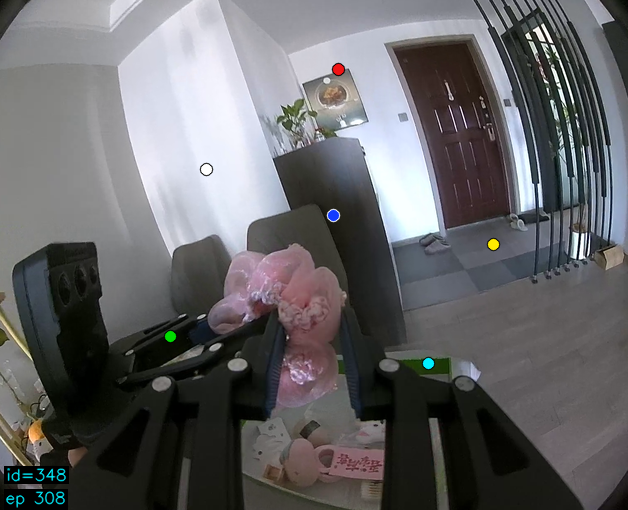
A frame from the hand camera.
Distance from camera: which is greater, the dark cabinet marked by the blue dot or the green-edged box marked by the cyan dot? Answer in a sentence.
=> From the camera's viewpoint, the farther of the dark cabinet marked by the blue dot and the green-edged box marked by the cyan dot is the dark cabinet.
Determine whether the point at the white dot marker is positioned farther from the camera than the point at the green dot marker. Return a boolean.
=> True
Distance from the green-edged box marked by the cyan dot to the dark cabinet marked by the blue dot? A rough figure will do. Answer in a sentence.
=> The 3D distance between the dark cabinet marked by the blue dot and the green-edged box marked by the cyan dot comes to 90 centimetres.
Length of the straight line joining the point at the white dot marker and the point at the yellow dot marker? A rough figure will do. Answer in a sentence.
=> The point at the white dot marker and the point at the yellow dot marker are 232 centimetres apart.
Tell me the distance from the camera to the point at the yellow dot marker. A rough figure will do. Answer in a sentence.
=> The point at the yellow dot marker sits 190 centimetres from the camera.
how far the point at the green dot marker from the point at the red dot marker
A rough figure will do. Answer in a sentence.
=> Going straight from the point at the green dot marker to the point at the red dot marker covers 263 centimetres.
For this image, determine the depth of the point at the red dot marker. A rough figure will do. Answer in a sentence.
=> The depth of the point at the red dot marker is 198 centimetres.
